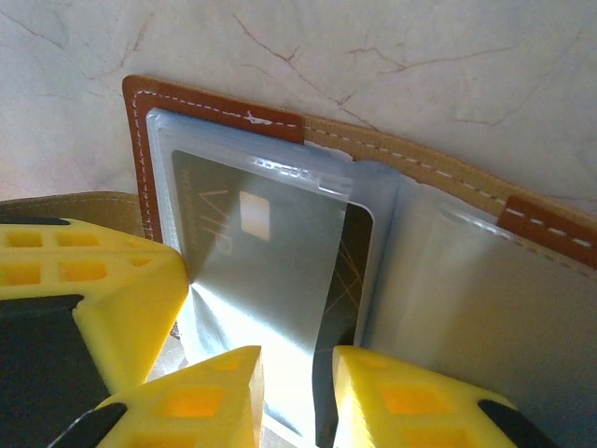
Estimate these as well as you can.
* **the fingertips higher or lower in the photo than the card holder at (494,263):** lower
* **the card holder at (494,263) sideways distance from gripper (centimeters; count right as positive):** 3.4
